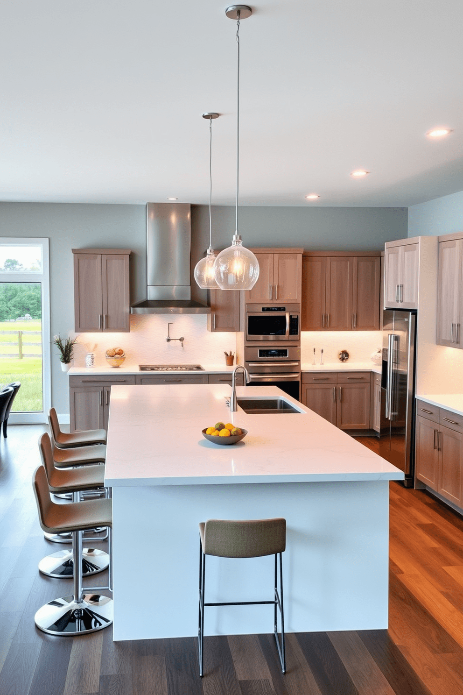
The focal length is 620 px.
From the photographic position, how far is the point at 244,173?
5.80m

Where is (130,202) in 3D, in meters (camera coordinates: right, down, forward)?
(-1.24, -1.79, 7.56)

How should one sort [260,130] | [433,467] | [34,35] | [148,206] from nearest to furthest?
[34,35]
[260,130]
[433,467]
[148,206]

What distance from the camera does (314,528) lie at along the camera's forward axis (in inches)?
127

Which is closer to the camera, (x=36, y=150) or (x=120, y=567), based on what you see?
(x=120, y=567)

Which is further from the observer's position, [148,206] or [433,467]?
[148,206]

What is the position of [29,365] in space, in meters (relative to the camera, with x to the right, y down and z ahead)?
(-2.61, 0.24, 7.95)

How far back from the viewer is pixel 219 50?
2.90 m

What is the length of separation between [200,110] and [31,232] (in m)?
4.46

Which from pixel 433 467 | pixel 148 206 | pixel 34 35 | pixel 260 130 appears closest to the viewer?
pixel 34 35

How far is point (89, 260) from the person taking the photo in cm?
740

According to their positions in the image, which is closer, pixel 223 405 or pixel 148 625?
pixel 148 625

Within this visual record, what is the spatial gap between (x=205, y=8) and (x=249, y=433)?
234cm

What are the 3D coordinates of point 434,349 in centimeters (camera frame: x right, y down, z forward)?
(187, 2, 566)

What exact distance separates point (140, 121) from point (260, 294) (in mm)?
3546

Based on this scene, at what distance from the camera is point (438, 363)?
5.68 meters

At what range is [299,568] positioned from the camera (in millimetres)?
3223

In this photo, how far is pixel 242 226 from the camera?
7.87 m

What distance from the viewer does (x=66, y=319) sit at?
25.6 feet

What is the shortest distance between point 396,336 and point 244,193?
2.40 metres

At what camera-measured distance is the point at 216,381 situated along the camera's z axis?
7383mm

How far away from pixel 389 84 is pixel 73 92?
1762 millimetres

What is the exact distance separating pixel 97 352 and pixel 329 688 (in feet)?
18.7
